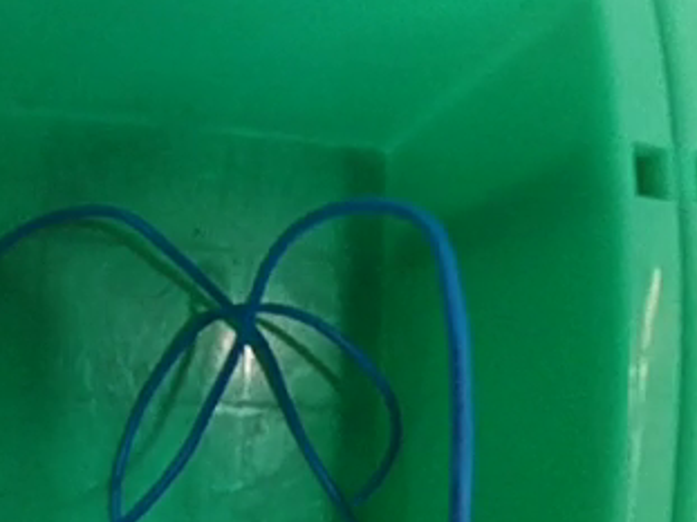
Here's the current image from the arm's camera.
depth from camera for the point at (505, 487)
(in cm)
10.6
Of the point at (617, 325) and the point at (456, 157), which sits deeper in the scene?
point at (456, 157)
How far does the camera sit from the point at (52, 402), in cm?
13.5
What distance separates the point at (630, 390) from the camera, in cm?
8.5
